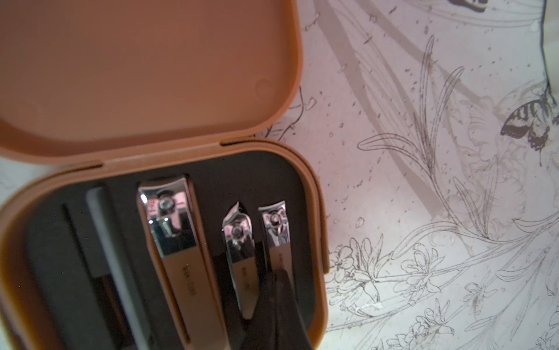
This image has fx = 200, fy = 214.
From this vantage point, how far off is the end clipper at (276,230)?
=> 86 millimeters.
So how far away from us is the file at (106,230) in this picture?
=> 70 millimeters.
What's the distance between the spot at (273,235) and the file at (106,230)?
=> 62 millimeters.
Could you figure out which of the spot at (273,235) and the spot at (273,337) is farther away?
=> The spot at (273,235).
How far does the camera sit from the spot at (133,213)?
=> 72 millimeters.
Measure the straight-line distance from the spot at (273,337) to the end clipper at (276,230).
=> 34 millimeters.
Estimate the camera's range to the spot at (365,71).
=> 102 millimeters.
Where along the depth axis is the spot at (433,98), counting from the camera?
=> 118 millimeters.
